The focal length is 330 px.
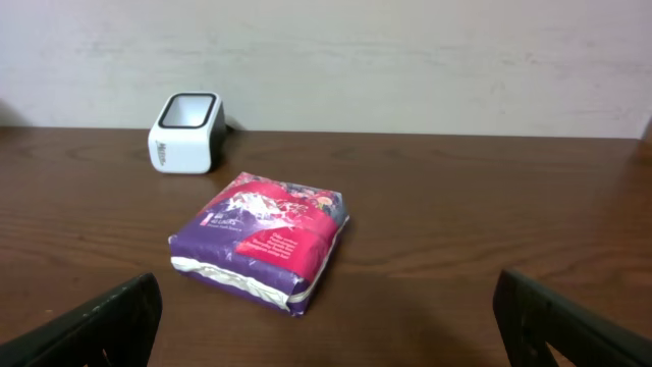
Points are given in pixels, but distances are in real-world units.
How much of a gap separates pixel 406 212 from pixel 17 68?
703 millimetres

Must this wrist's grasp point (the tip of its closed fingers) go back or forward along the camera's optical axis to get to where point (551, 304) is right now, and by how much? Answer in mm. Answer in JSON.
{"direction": "back", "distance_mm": 22}

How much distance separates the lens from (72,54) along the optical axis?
0.56 meters

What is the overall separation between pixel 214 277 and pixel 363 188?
233 millimetres

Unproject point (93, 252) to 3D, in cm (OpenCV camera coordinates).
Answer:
(-23.9, 7.3, 34.0)

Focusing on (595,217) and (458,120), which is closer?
(595,217)

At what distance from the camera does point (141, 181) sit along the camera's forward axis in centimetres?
45.9

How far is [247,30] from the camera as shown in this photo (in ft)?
1.72

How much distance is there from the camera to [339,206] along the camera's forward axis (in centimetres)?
31.7

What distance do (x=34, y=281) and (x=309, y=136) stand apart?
16.24 inches

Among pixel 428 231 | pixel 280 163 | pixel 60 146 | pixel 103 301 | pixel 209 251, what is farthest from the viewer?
pixel 60 146

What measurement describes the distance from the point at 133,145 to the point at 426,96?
0.51 meters

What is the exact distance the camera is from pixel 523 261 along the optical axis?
329 millimetres

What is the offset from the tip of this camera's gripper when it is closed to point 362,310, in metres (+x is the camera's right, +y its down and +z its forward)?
(0.034, 0.074, 0.186)

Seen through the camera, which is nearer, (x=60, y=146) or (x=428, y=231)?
(x=428, y=231)

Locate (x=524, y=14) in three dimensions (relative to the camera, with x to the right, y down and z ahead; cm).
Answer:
(30.3, -25.2, 49.3)

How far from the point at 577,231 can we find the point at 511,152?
7.82 inches

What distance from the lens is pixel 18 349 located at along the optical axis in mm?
60

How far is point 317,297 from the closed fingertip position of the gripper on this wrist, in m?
0.21

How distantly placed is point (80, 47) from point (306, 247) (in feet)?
1.85

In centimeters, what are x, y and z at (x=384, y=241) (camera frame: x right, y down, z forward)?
(6.6, 6.3, 35.6)

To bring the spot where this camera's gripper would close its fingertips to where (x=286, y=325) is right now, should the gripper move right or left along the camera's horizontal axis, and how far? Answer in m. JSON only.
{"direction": "left", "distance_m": 0.029}

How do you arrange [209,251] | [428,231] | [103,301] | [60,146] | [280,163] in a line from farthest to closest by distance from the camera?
[60,146] → [280,163] → [428,231] → [209,251] → [103,301]

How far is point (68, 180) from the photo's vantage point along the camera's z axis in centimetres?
46.2

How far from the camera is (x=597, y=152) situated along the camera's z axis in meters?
0.54

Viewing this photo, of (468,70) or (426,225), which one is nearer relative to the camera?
(426,225)

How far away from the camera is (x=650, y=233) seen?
0.36 m
